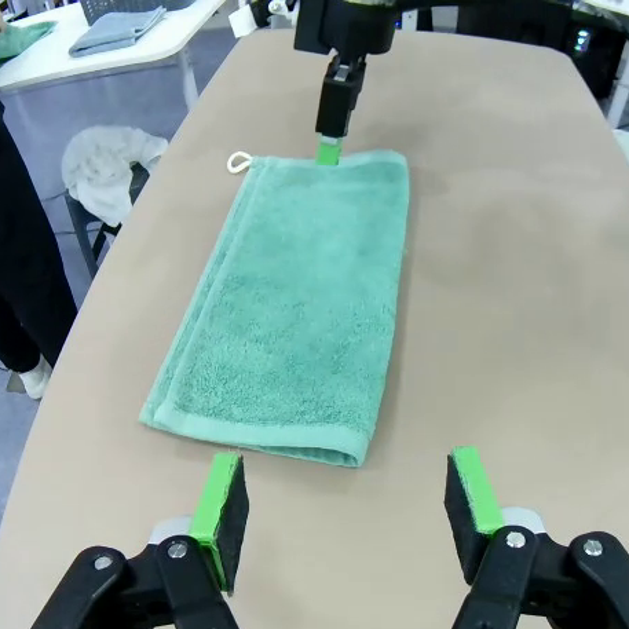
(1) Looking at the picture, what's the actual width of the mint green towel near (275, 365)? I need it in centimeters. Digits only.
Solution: 18.0
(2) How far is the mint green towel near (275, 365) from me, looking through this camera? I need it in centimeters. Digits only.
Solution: 39.3
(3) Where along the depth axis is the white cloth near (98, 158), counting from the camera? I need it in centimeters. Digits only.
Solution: 123.8
